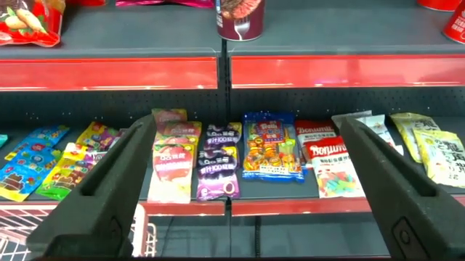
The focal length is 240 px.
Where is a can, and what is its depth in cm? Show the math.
Pixel: (240, 13)
Edge pixels: (216, 20), (263, 20)
Span in the image = 263 − 216 = 47 px
Real span ≈ 6.2 cm
Distance = focal length × real span / span in the image = 240 × 6.2 / 47 = 31.7 cm
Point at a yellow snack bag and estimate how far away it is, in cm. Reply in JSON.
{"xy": [409, 122], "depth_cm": 77.3}
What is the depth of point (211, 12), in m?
0.382
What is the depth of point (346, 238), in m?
0.942
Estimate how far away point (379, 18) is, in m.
0.346
